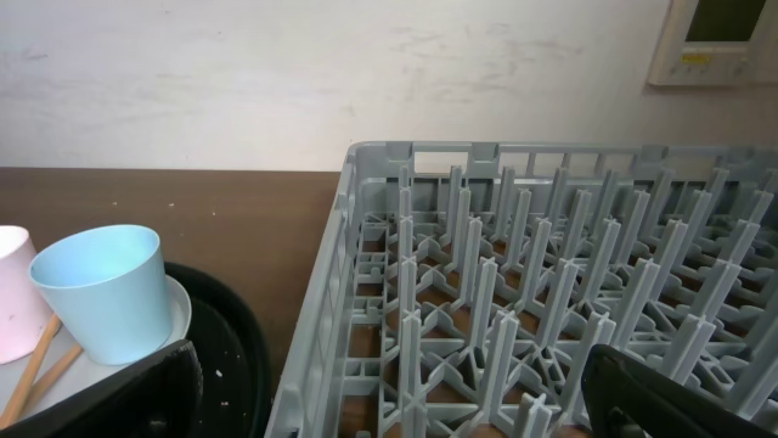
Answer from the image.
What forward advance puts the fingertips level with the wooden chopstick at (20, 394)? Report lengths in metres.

0.103 m

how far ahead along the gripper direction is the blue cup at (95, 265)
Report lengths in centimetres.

18.2 cm

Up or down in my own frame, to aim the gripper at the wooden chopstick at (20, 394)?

down

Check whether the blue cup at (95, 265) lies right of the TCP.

no

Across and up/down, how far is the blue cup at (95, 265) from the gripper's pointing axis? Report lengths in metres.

left by 0.222 m; down by 0.086 m

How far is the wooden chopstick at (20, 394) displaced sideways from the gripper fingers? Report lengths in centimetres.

left by 22.9 cm

